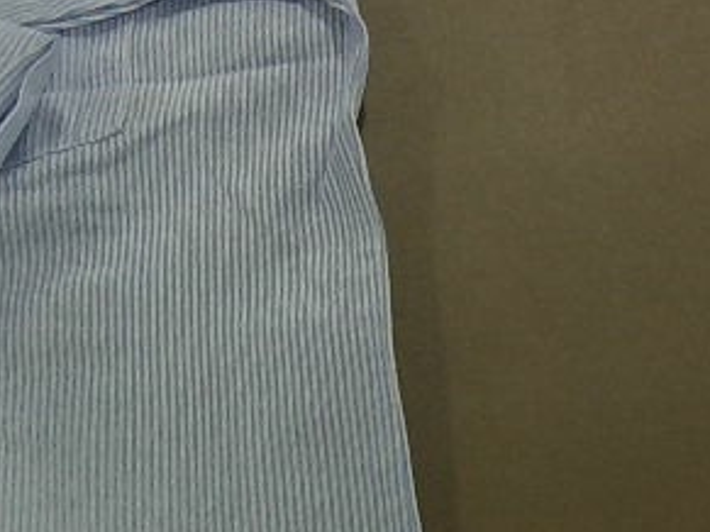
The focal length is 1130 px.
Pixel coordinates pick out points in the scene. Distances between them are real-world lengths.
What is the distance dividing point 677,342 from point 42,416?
0.19 m

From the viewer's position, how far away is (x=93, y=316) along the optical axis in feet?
1.12

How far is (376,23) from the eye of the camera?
1.252 ft

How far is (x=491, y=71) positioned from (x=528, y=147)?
0.03m

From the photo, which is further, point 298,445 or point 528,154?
point 528,154

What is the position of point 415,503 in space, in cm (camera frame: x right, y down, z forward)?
(1.7, 6.6, 30.8)

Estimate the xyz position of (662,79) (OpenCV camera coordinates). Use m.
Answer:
(0.097, -0.058, 0.363)

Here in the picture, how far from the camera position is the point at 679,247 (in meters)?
0.34

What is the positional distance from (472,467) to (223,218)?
11.0 centimetres

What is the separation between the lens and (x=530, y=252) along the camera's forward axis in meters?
0.34

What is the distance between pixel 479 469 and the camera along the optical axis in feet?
1.04

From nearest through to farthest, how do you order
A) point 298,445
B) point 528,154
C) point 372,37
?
point 298,445
point 528,154
point 372,37

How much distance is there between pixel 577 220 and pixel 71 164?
16.0 cm

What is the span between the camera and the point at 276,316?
33.8cm

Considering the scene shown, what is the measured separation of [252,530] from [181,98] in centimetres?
14.4

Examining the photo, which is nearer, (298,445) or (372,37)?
(298,445)

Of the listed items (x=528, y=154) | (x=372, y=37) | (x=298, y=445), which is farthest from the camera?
(x=372, y=37)

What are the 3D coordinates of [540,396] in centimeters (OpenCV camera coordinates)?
(5.4, 3.8, 32.3)

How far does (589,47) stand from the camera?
0.37 meters

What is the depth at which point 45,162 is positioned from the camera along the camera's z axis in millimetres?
366

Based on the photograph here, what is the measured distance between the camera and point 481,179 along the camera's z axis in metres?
0.35
